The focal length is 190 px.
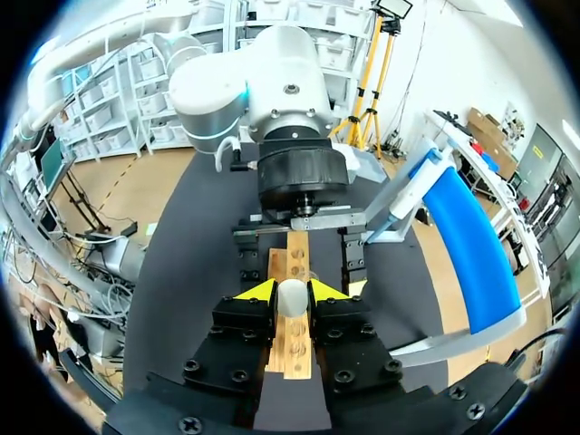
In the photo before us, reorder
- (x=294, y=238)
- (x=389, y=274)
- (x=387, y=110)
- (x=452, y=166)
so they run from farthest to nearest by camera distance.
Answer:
(x=387, y=110) → (x=389, y=274) → (x=294, y=238) → (x=452, y=166)

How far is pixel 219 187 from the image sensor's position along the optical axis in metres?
0.508

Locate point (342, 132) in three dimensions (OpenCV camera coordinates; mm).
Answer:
(534, -869, 1949)

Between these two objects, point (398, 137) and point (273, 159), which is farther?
point (398, 137)

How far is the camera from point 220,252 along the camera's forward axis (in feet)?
1.247

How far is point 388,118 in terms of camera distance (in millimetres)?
2072

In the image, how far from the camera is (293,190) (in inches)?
4.63

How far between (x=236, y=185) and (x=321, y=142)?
1.295ft

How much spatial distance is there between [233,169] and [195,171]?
439 mm

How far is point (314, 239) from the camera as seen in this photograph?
423 mm

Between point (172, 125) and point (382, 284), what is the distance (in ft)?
7.608

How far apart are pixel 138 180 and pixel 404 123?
338.9 cm

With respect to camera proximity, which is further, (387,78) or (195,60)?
(387,78)

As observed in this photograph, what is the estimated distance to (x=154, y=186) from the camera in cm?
153.5

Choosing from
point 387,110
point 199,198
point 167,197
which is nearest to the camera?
point 199,198

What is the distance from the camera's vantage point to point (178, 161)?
1786 millimetres

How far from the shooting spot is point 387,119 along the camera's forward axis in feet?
6.820

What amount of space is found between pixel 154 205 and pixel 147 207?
8.2 centimetres

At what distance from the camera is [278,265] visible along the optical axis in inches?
14.13

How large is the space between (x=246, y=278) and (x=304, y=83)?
0.205 m

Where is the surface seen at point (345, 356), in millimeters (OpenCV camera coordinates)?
(23, 65, 65)

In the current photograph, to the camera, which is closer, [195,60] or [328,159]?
[328,159]

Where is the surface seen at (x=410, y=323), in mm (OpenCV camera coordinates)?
(245, 235, 296)
